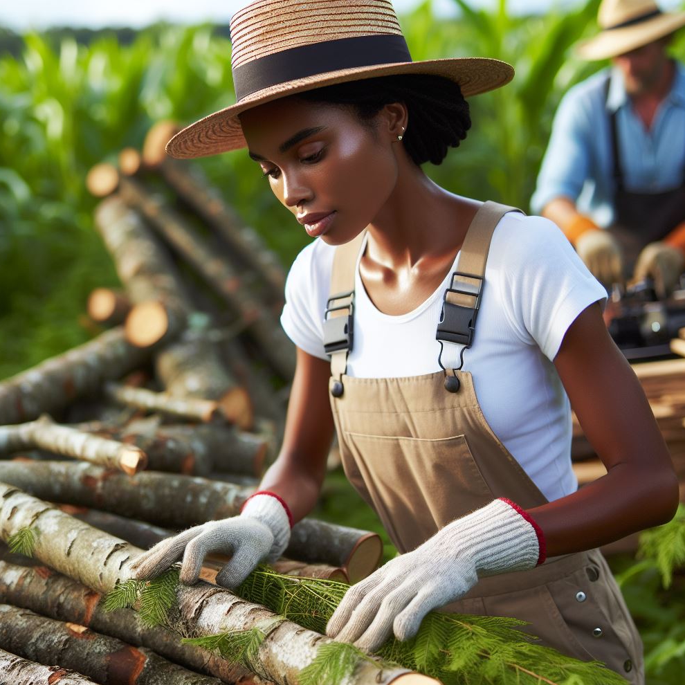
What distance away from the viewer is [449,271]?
188cm

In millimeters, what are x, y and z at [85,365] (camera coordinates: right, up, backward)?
(-1322, -119, -4424)

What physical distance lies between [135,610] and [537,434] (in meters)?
0.93

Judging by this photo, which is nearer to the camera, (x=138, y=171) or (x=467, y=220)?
(x=467, y=220)

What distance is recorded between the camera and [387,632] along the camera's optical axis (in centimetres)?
144

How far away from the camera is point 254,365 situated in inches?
210

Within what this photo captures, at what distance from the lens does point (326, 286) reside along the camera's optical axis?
2.14 m

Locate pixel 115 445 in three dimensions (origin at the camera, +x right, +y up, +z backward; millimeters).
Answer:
(-703, -319, -2669)

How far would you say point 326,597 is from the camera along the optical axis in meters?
1.72

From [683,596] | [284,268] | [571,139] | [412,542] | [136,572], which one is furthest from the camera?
[284,268]

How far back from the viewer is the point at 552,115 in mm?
7605

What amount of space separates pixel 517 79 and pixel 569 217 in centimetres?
344

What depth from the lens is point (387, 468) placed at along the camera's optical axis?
1.96 metres

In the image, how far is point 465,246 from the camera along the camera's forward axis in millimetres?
1850

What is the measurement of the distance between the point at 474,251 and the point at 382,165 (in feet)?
0.88

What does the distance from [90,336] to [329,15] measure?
163 inches

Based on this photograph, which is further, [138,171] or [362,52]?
[138,171]

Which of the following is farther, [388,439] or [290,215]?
[290,215]

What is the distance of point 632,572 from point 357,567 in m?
1.30

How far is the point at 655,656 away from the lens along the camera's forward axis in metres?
2.78

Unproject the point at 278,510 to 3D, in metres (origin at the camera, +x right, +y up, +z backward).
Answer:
(-0.15, -0.40, -2.04)

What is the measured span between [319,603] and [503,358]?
629mm

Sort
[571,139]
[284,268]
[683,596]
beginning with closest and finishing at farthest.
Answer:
[683,596] < [571,139] < [284,268]
